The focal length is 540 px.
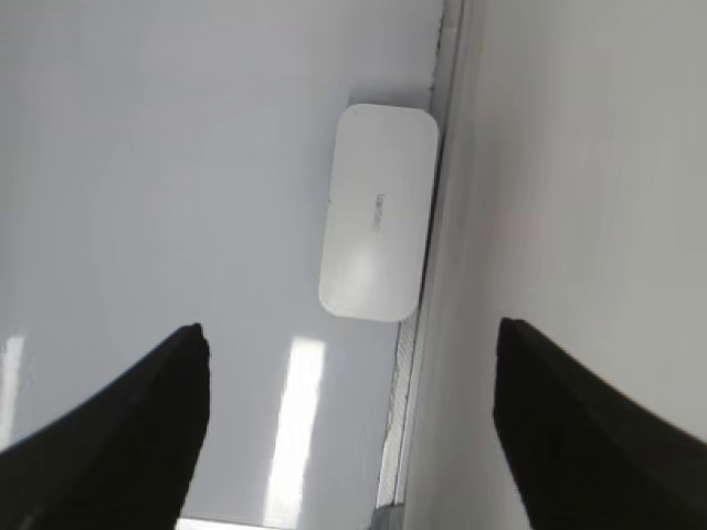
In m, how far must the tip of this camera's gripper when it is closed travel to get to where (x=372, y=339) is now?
0.239

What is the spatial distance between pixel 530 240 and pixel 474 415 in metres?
0.123

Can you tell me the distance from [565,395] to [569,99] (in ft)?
1.008

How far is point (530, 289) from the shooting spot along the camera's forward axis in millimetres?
358

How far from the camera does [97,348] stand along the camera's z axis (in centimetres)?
36.9

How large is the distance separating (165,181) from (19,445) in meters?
0.309

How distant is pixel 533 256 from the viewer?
35.7 centimetres

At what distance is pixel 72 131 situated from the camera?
1.199 ft

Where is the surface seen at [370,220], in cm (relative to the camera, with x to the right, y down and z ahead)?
(1.0, -1.6, 35.7)

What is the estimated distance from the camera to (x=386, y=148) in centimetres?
35.5

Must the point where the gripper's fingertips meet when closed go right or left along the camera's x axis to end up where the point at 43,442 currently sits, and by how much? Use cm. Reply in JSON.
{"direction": "left", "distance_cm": 4.1}

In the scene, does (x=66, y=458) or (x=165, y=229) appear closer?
(x=66, y=458)

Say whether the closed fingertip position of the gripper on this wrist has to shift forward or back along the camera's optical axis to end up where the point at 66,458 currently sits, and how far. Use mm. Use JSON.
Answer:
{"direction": "back", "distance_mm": 51}

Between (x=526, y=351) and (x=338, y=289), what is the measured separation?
260 millimetres

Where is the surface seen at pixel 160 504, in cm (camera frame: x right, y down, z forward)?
(-3.3, 4.4, 9.3)

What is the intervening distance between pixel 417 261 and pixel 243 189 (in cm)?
12.5

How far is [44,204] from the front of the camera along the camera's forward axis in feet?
1.208

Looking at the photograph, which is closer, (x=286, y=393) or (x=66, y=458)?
(x=66, y=458)

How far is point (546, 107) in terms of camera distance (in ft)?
1.160

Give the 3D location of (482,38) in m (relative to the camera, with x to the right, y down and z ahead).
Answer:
(0.082, -0.135, 0.354)

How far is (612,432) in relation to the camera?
0.255 ft

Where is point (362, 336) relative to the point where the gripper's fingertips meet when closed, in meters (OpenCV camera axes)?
(0.006, 0.035, 0.237)

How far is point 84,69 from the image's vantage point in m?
0.363

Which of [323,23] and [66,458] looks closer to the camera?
[66,458]

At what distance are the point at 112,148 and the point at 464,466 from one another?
317mm
